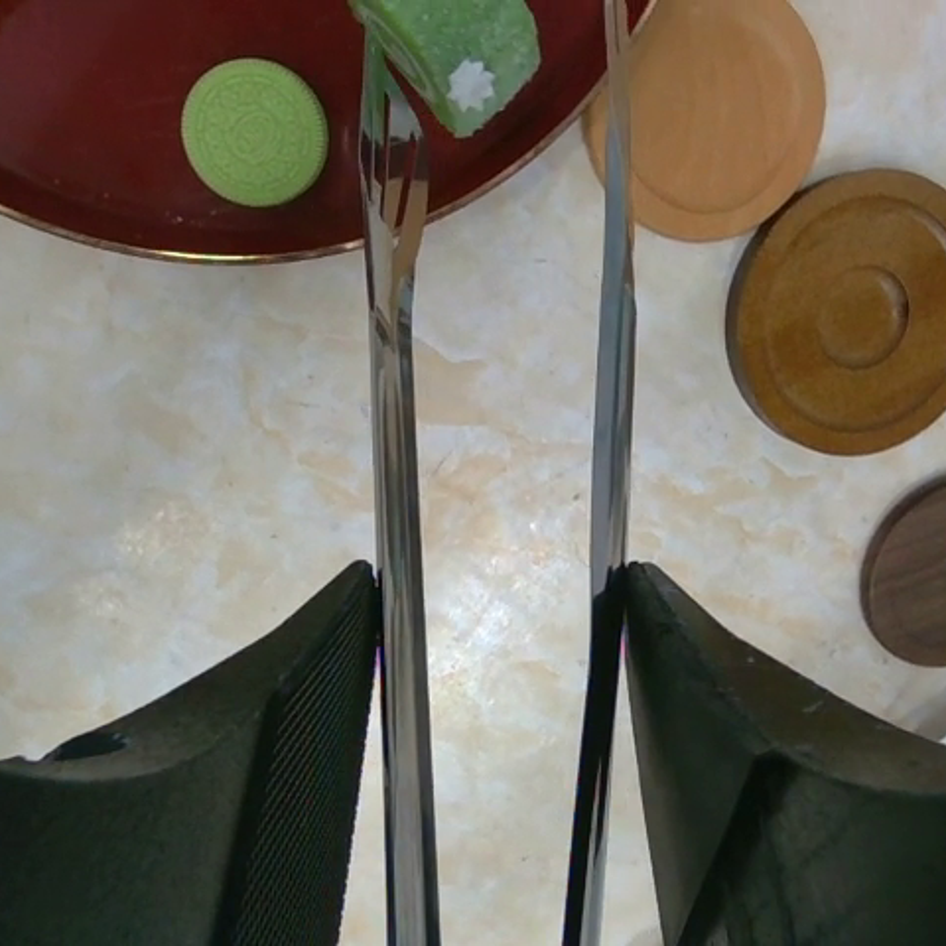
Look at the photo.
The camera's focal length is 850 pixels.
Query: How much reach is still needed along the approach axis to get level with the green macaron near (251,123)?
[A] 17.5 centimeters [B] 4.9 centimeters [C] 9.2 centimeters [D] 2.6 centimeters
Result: [A] 17.5 centimeters
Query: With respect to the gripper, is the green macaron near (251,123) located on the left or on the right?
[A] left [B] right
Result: [A] left
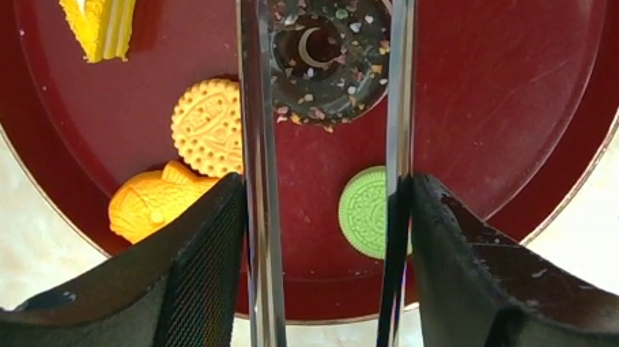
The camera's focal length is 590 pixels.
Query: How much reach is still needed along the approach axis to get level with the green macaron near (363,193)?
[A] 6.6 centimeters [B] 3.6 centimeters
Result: [A] 6.6 centimeters
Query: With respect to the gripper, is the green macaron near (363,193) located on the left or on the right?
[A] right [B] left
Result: [A] right
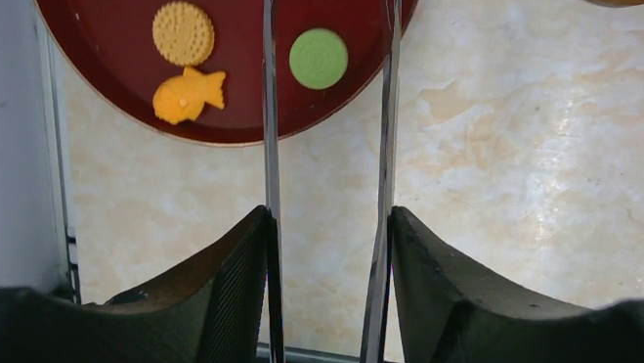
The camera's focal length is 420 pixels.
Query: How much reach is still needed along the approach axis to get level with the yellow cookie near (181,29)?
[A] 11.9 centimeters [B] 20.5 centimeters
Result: [B] 20.5 centimeters
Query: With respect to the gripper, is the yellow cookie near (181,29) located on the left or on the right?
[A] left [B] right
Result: [A] left
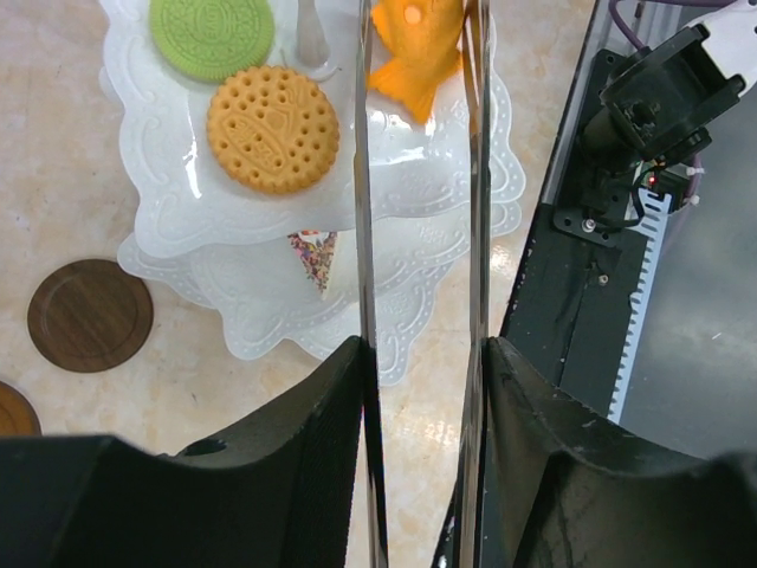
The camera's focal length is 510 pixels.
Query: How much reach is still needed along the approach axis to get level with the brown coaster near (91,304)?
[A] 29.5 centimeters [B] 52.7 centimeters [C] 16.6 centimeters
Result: [C] 16.6 centimeters
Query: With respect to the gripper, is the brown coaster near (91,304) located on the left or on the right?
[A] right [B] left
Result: [B] left
